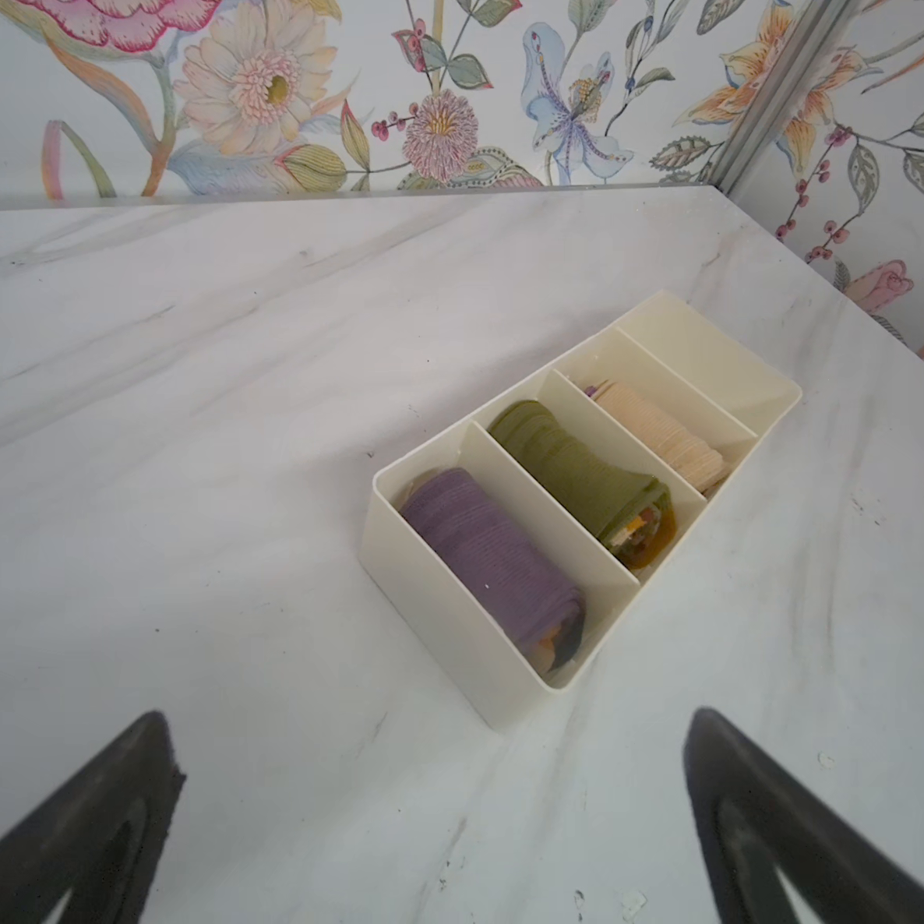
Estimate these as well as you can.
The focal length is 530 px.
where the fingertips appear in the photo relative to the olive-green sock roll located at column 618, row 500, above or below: below
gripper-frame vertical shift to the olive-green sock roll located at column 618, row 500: down 2.3 inches
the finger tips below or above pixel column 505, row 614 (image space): below
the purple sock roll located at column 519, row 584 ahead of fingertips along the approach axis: 5.0 inches
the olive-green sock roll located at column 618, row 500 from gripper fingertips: 8.0 inches
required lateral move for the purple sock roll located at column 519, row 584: right
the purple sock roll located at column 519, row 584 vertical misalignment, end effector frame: down 3.0 inches
